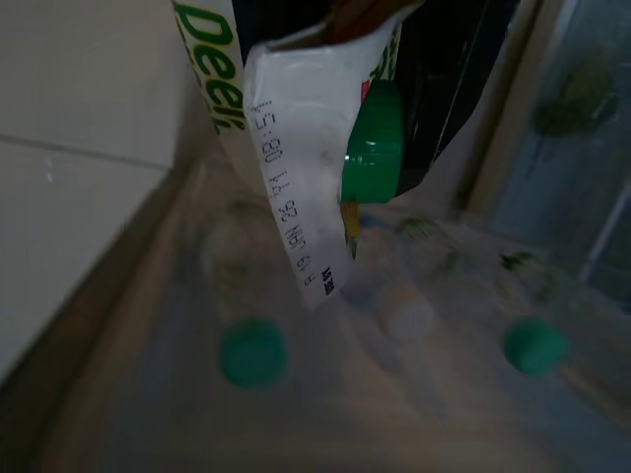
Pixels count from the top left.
What's the depth of pixel (x=331, y=172) in this frame? Answer: ~69 mm.
What's the range from the camera to pixel (x=379, y=170)? Answer: ~75 mm.
Depth estimate for pixel (x=322, y=136), please. Answer: ~64 mm.
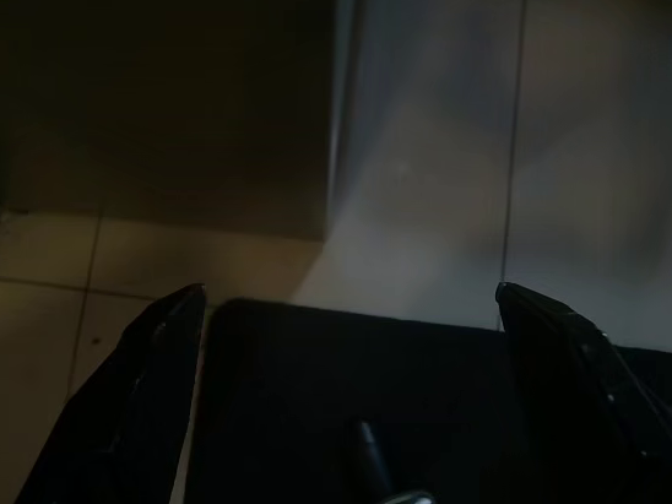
What's the depth of pixel (x=527, y=188) in this frame? Answer: ~724 mm.
What's the range from the camera to pixel (x=328, y=193)? Answer: ~481 mm.
Depth estimate for pixel (x=617, y=20), please. Answer: ~814 mm.
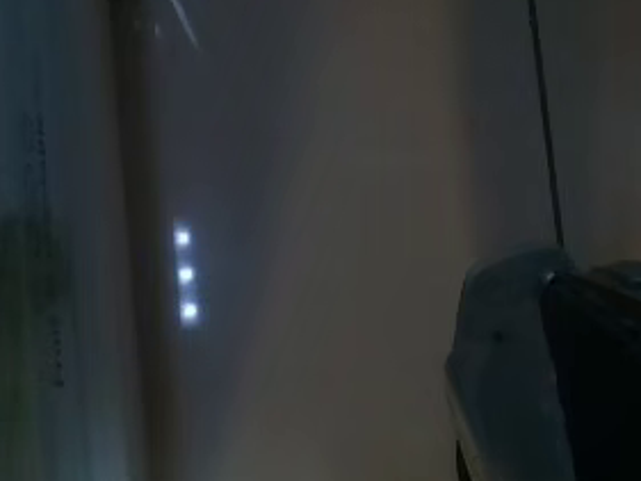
What's the depth of pixel (x=158, y=169) in this frame? Answer: ~542 mm.
What's the range from the camera to pixel (x=418, y=19)? Answer: ~562 mm.
Depth estimate for pixel (x=320, y=390), please. Answer: ~543 mm.
